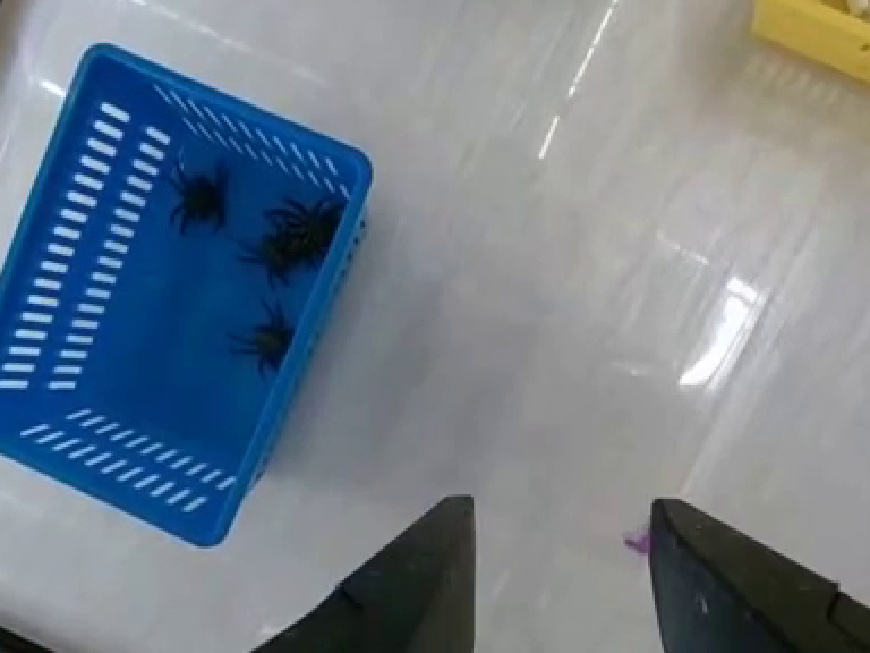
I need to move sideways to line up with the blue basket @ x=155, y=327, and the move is 159 millimeters to the left.
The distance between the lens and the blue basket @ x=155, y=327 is 314 millimeters.
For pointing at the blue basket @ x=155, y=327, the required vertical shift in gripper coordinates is down.
